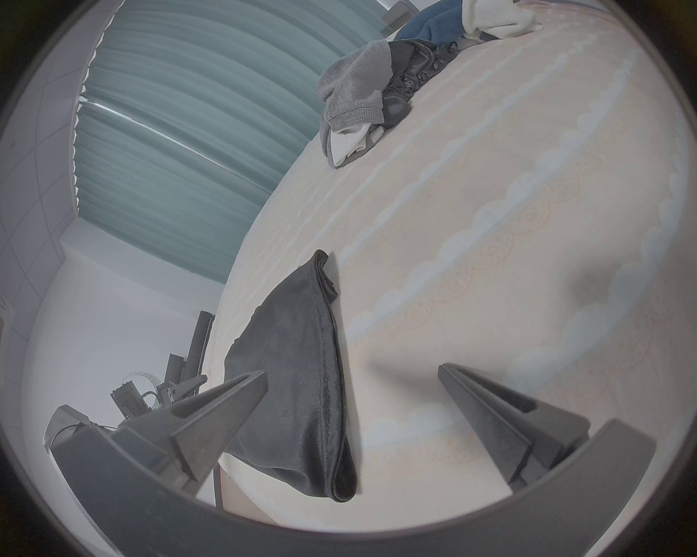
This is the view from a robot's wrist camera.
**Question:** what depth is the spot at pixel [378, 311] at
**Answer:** 131 millimeters.

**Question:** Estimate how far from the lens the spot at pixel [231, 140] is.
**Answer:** 1115 millimeters.

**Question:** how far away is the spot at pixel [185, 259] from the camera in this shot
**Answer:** 1928 millimeters.

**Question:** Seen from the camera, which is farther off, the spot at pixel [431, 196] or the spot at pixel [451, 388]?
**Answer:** The spot at pixel [431, 196].

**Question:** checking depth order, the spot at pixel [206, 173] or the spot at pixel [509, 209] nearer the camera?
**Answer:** The spot at pixel [509, 209].

